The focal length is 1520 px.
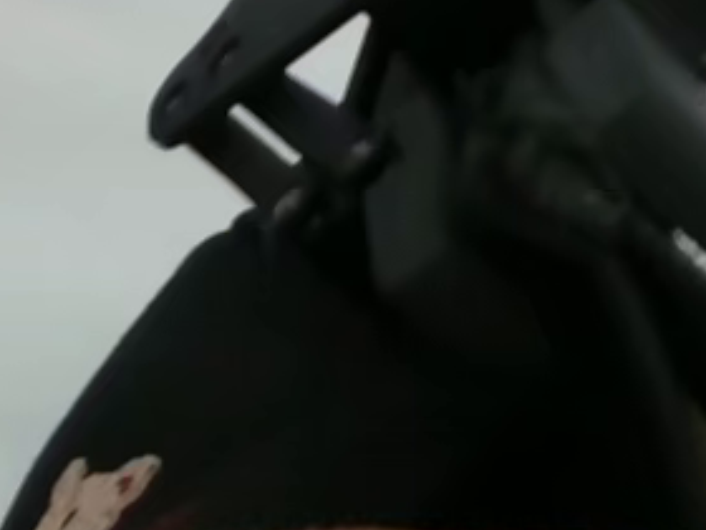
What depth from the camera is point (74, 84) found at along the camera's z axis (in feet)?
1.883

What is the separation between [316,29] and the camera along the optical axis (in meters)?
0.169

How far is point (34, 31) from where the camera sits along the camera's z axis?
589 mm

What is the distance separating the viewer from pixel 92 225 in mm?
522

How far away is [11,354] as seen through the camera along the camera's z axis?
47.0cm

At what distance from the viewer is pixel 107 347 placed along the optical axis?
484 mm

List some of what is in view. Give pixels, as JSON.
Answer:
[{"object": "black fabric", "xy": [356, 389]}]
